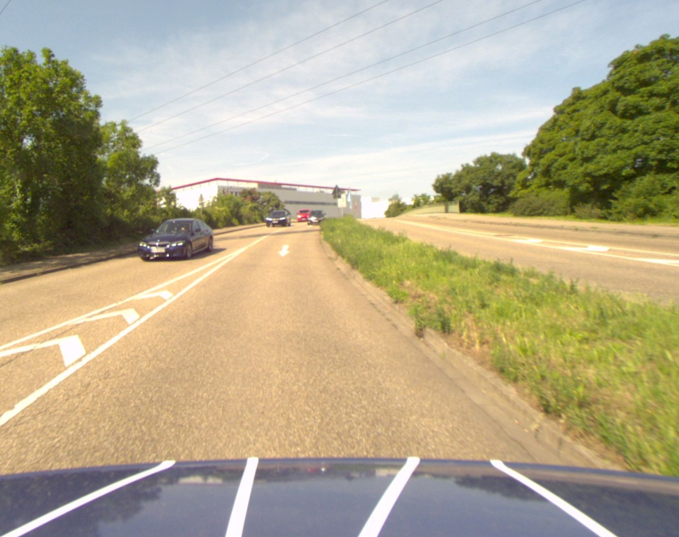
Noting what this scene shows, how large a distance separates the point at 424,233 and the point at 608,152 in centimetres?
1363

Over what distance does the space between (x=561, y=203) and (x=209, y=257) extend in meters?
24.1

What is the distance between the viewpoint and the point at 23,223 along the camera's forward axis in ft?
54.5

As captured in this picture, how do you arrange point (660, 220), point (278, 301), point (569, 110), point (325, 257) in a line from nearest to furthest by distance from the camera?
point (278, 301) < point (325, 257) < point (660, 220) < point (569, 110)

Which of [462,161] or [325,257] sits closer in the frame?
[325,257]

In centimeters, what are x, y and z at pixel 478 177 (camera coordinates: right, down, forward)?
(1329, -932, 5049)

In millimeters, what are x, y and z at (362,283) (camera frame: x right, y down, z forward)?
(350, 286, 10107)

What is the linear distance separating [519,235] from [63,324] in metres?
16.9

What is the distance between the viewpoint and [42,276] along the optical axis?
1296 cm

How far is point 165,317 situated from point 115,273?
24.0 feet

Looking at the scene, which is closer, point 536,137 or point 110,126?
point 110,126

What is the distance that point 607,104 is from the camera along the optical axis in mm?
30089

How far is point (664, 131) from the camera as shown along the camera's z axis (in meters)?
26.7

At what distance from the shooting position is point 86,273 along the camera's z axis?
13954 mm

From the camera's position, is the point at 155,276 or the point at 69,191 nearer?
the point at 155,276

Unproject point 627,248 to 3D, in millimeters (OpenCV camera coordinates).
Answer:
(7701, -657, 14904)

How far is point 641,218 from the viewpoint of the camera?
1022 inches

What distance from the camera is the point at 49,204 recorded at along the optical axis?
18.0 m

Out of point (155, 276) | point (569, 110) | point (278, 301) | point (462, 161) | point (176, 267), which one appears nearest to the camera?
point (278, 301)

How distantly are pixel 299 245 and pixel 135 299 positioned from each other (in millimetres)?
11806

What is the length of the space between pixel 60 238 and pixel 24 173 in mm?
3601

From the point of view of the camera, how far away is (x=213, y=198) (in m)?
74.0

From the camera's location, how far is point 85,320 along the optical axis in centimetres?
757
